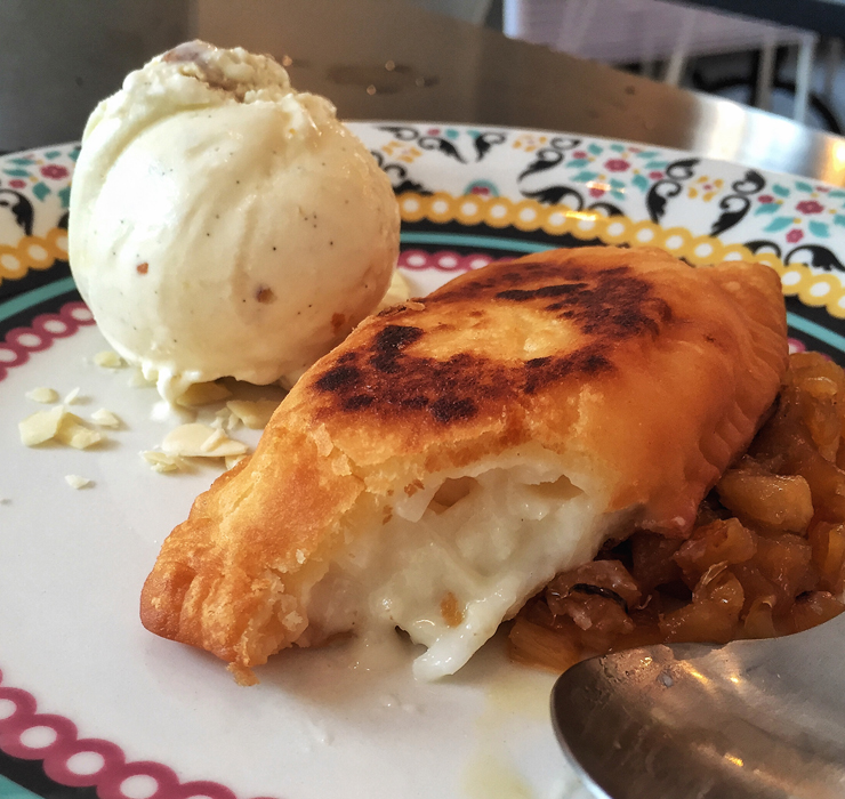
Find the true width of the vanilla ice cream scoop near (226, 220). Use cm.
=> 5.9 centimeters wide.
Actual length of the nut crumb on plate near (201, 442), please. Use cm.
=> around 1.5 centimeters
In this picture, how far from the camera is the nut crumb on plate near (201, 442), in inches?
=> Looks like 8.9 inches.
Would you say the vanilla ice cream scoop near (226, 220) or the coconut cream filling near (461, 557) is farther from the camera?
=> The vanilla ice cream scoop, I'd say.
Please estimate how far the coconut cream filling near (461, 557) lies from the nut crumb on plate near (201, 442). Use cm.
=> About 6.1 centimeters.
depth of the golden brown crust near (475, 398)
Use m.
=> 0.183 meters.
